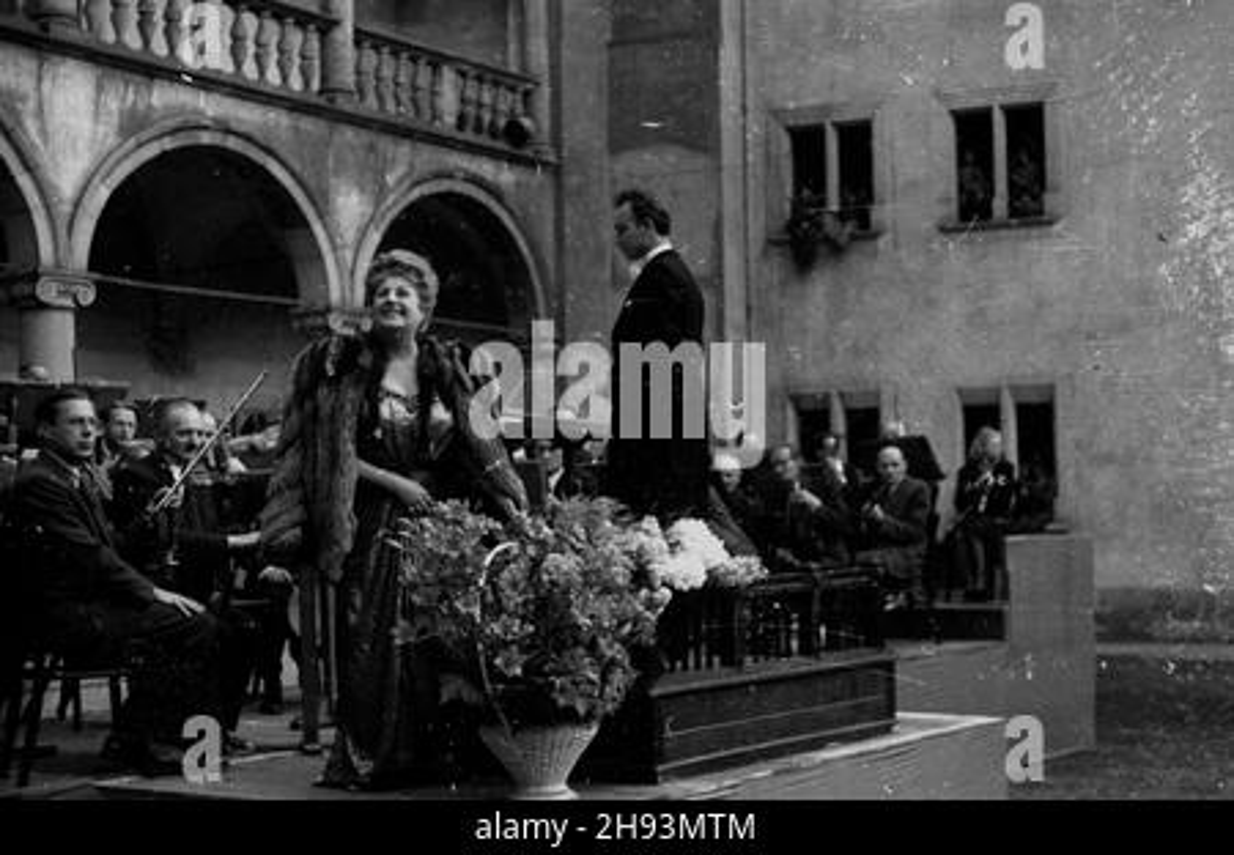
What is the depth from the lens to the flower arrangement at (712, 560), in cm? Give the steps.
Edge pixels: (660, 569), (766, 569)
Physical size across the line of sight ≈ 37.0 cm
Size in the image = 766 - 660 = 106 px
Focal length ≈ 1940 px
Depth = focal length * physical size / size in the image = 1940 * 37.0 / 106 = 677.2 cm
